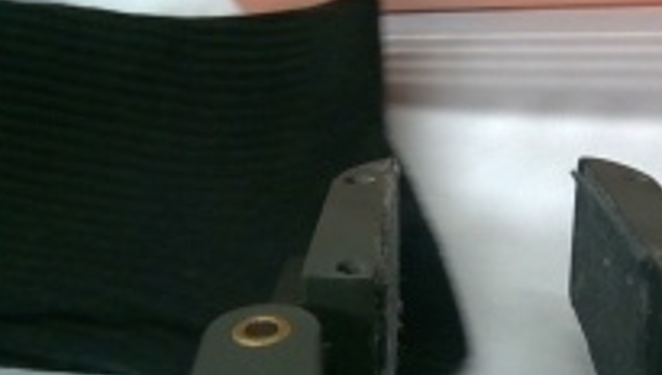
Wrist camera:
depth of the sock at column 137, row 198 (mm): 161
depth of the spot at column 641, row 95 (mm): 135
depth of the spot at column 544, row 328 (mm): 115
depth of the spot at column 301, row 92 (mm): 141
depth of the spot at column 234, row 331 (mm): 66
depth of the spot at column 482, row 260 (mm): 129
